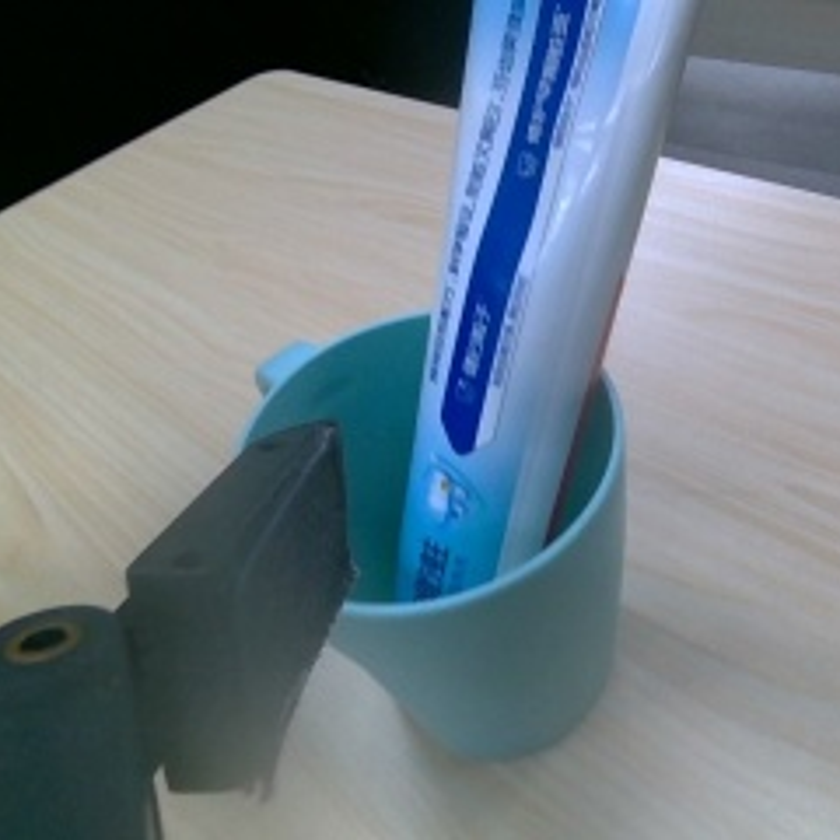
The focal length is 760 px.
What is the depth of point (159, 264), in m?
0.423
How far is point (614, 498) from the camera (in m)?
0.156
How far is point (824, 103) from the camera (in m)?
1.496
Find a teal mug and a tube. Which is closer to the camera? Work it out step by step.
Teal mug: at (491, 656), depth ~ 15.6 cm
Tube: at (572, 61), depth ~ 13.6 cm
Compare the depths: 13.6 < 15.6
Answer: tube
